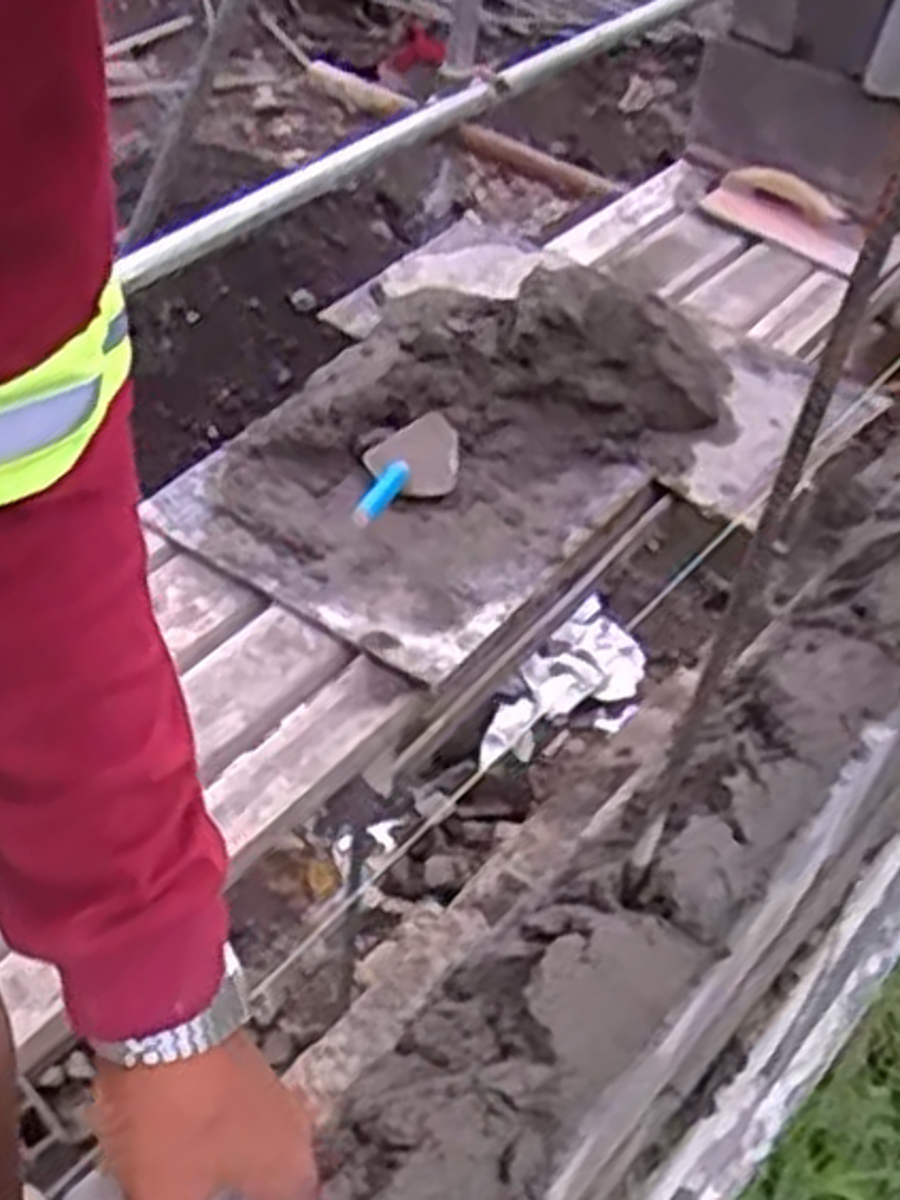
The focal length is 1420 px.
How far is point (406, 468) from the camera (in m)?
1.661
